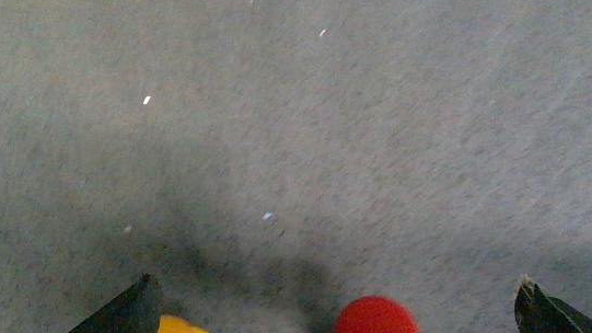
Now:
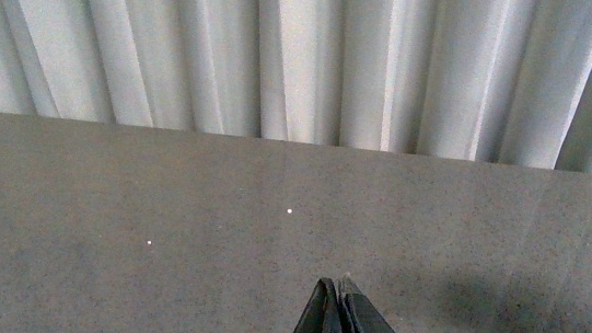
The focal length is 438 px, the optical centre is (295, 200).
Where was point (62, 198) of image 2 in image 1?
[10, 30]
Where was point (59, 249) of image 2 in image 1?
[20, 108]
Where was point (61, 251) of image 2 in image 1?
[24, 111]
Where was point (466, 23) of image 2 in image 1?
out of view
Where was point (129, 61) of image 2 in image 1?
out of view
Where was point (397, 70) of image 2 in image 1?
out of view
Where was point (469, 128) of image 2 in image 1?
out of view
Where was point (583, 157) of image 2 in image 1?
out of view
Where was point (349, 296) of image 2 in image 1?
on the gripper
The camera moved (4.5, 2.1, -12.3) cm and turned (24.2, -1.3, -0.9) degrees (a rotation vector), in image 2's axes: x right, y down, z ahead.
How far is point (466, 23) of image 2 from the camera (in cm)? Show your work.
In image 1: out of view, so can't triangulate
Depth by eye ~ 59.5 cm
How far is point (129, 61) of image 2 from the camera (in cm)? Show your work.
In image 1: out of view, so can't triangulate
Depth by eye ~ 70.7 cm
